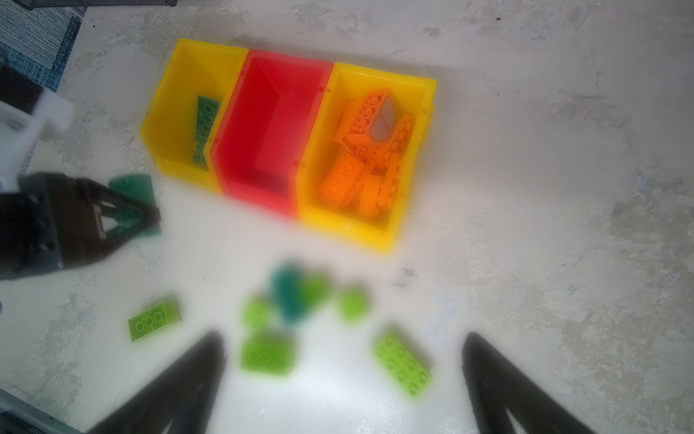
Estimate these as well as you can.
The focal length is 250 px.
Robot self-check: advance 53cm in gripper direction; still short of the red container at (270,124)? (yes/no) No
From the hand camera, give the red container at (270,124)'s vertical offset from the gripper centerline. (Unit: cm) up 3.2
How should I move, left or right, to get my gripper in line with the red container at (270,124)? left
